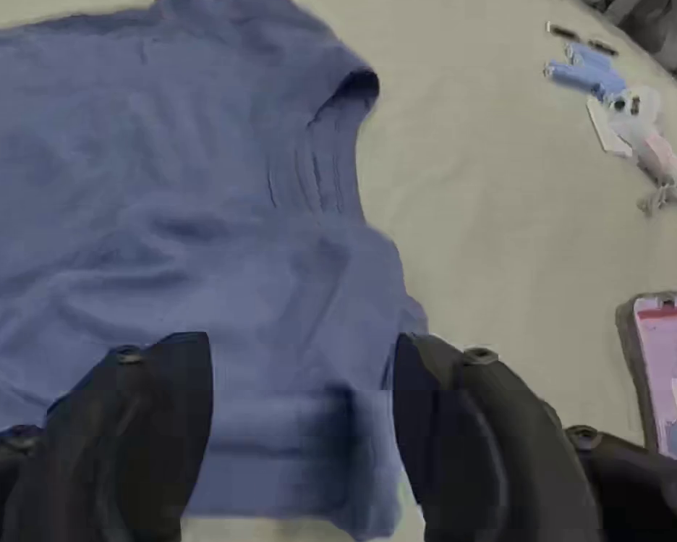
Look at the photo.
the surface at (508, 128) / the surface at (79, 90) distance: 37.9 cm.
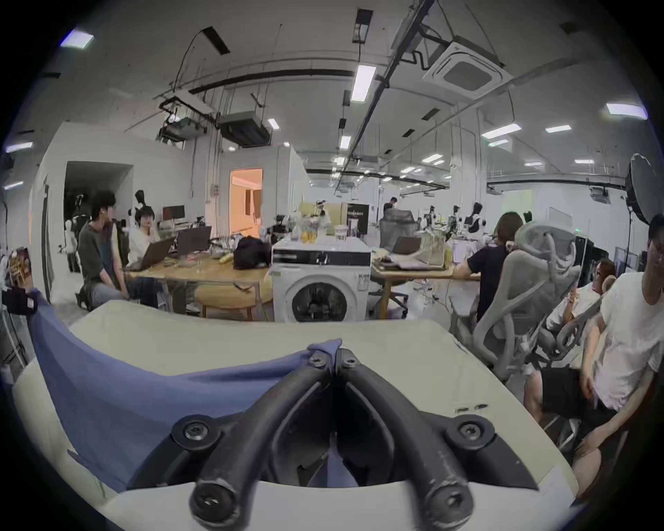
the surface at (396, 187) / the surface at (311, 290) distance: 798.5 cm.
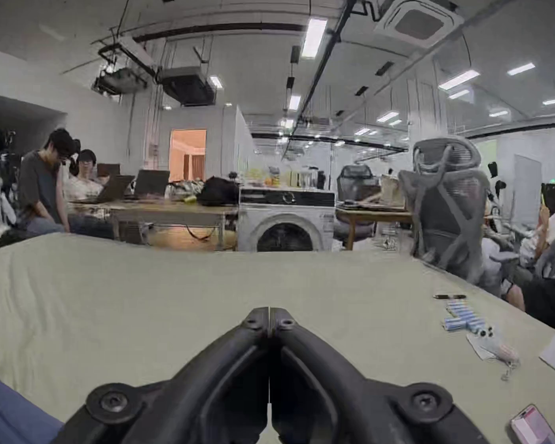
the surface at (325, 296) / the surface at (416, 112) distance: 698.8 cm.
